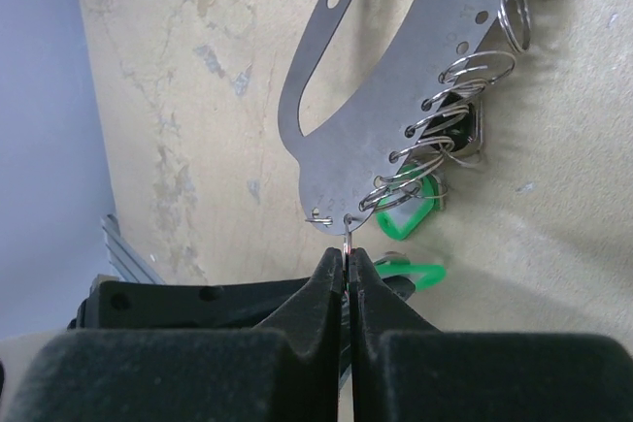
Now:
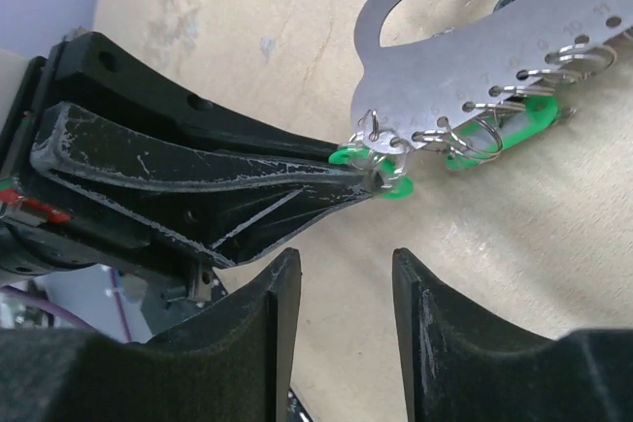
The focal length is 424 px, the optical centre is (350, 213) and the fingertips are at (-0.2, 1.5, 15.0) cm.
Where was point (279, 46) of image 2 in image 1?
[263, 186]
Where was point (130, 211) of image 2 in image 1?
out of view
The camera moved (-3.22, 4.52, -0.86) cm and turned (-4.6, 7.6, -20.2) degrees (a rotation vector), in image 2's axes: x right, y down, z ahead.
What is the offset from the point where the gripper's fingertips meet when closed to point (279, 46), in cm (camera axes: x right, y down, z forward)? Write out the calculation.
In image 1: (263, 186)
Lens distortion: small
With the camera's turn undone = (263, 186) rotated by (4.6, -7.6, 20.2) degrees = (224, 111)
Disparity in y = 111 − 46 = 65 px
Pixels from centre = 111 − 213 = -102 px
Depth = (focal length × move down − pixels from centre × move ahead) ÷ disparity = (424 × 4.52 − (-102) × (-0.86)) ÷ 65 = (1916.48 − 87.72) ÷ 65 = 1828.76 ÷ 65 = 28.1 cm
Right of the camera ≈ -4.8 cm
Down from the camera ≈ -11.3 cm
From the fingertips = (right, down, depth) − fingertips = (-4.8, -11.3, 28.1) − (-0.2, 1.5, 15.0) = (-4.6, -12.8, 13.1) cm
If I closed now, would that point be between the fingertips? no
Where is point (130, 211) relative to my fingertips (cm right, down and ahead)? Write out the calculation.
In image 1: out of view, so can't triangulate
Estimated depth ≈ 14.6 cm
Right of the camera = (x − centre x) × depth ÷ focal length = (130 − 350) × 14.6 ÷ 424 = -7.6 cm
Down from the camera = (y − centre y) × depth ÷ focal length = (211 − 213) × 14.6 ÷ 424 = -0.1 cm
From the fingertips = (right, down, depth) − fingertips = (-7.6, -0.1, 14.6) − (-0.2, 1.5, 15.0) = (-7.4, -1.6, -0.4) cm
If I closed now, would that point be between the fingertips? no
